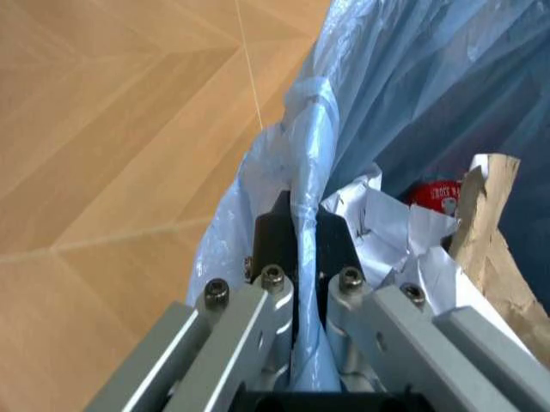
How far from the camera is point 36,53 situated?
693mm

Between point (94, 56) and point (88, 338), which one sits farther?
point (94, 56)

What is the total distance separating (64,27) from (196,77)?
38.8 centimetres

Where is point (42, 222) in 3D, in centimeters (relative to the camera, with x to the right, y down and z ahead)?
(-41.8, 2.0, 50.4)

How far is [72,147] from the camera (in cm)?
57.8

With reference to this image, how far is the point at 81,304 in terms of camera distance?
44.8 centimetres

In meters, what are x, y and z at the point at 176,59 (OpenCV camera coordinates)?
(-0.249, -0.287, 0.719)

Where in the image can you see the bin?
(404, 94)

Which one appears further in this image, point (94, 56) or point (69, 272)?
point (94, 56)

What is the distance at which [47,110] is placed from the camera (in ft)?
2.022

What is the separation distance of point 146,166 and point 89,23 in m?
0.440

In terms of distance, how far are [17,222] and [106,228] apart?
0.519 feet

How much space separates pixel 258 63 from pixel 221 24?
168 millimetres

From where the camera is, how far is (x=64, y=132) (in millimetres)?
593

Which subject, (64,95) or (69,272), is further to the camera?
(64,95)

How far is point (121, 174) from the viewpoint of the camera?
559 mm

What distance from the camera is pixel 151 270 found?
0.480 meters

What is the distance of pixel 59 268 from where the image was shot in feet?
1.544
